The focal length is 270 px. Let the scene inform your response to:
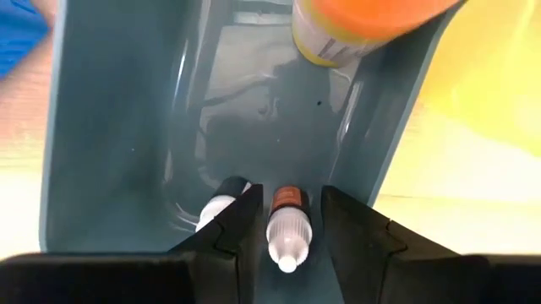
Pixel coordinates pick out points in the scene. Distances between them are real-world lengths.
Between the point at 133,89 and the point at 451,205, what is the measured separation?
0.153 metres

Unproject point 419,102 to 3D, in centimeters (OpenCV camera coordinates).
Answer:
(6.8, -2.2, 12.5)

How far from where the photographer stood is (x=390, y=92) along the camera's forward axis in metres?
0.099

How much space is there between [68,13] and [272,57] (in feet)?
0.244

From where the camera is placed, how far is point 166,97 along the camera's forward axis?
0.421ft

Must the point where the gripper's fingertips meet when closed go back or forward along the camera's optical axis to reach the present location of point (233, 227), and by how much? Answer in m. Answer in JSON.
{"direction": "back", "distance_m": 0.039}

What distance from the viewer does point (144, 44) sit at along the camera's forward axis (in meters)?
0.108

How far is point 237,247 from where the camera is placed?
6.1 cm

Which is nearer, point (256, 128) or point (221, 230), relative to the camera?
point (221, 230)

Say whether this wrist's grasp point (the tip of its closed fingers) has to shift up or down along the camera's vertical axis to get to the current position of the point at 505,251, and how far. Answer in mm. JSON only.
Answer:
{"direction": "down", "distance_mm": 31}

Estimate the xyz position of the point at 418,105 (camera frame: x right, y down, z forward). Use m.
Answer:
(0.068, -0.021, 0.125)

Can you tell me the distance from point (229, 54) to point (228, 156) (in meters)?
0.048

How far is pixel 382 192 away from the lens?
13.5 centimetres

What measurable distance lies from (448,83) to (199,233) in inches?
4.79

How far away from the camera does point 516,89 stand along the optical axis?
4.69 inches

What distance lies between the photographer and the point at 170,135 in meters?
0.135

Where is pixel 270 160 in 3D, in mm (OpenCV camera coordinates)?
(0, 4, 133)

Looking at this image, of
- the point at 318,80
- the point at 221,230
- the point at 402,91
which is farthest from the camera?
the point at 318,80

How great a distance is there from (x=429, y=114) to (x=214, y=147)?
10.2 cm

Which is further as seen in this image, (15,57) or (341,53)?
(15,57)

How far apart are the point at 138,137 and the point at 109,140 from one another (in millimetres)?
17

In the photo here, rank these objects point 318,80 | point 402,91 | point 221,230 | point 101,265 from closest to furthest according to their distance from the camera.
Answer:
point 101,265, point 221,230, point 402,91, point 318,80

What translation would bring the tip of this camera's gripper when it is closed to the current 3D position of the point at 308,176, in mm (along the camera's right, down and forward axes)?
(8, -6, 23)

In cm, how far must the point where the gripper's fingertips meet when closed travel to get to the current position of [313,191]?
2.6

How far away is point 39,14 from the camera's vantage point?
12.6 cm

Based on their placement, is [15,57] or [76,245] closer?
[76,245]

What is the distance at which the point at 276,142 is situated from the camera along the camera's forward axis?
0.429ft
